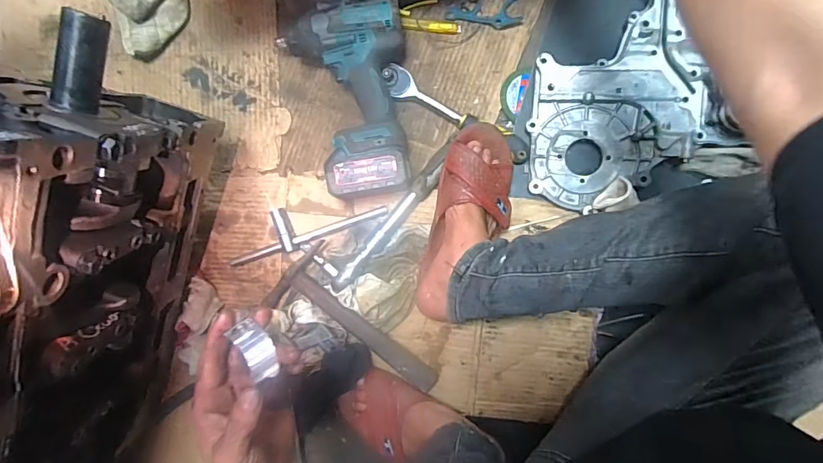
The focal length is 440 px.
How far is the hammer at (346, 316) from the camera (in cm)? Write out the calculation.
Edges: (301, 256), (427, 392)
Physical span across the line of sight: about 26.5 cm
Span in pixels = sqrt((427 - 301)^2 + (392 - 256)^2) = 185 px
Depth = focal length * physical span / span in pixels = 440 * 26.5 / 185 = 63.0 cm
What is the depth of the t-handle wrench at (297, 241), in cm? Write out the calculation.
Edges: (239, 256), (376, 217)
Physical span across the line of sight: about 21.4 cm
Span in pixels = sqrt((376 - 239)^2 + (256 - 217)^2) = 142 px
Depth = focal length * physical span / span in pixels = 440 * 21.4 / 142 = 66.3 cm
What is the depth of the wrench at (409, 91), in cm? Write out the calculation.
Edges: (381, 73), (527, 160)
Physical span across the line of sight: about 24.8 cm
Span in pixels = sqrt((527 - 381)^2 + (160 - 73)^2) = 170 px
Depth = focal length * physical span / span in pixels = 440 * 24.8 / 170 = 64.2 cm
